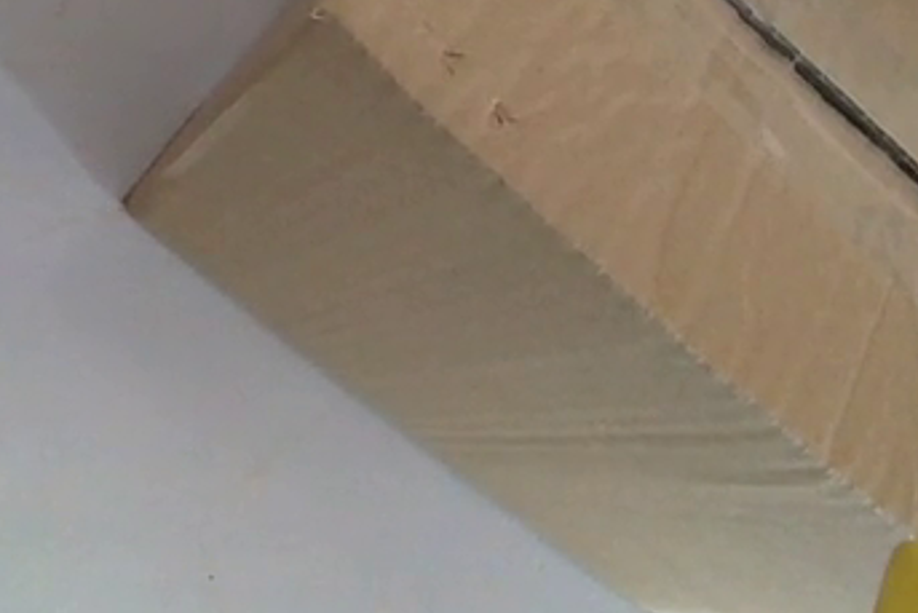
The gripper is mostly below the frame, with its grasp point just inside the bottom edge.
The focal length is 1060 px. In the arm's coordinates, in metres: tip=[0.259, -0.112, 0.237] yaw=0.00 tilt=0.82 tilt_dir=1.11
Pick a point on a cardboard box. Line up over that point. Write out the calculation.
Cardboard box: at (654, 159)
Spot straight below the gripper: (26, 534)
Error right in the picture ≈ 0.086 m
Error up in the picture ≈ 0.069 m
Picture right, in the arm's axes = (cos(yaw), sin(yaw)) = (cos(0.00), sin(0.00)) = (1.000, 0.000)
Picture up, in the arm's axes = (-sin(yaw), cos(yaw)) = (0.000, 1.000)
Move = error right * picture right + error up * picture up = 0.086 * (1.000, 0.000) + 0.069 * (0.000, 1.000) = (0.086, 0.069) m
Goal = tip + move = (0.259, -0.112) + (0.086, 0.069) = (0.345, -0.043) m
Distance to move = sqrt(0.086^2 + 0.069^2) = 0.110 m
Lined up before moving (within 0.02 m)? 0.110 >= 0.02, so no
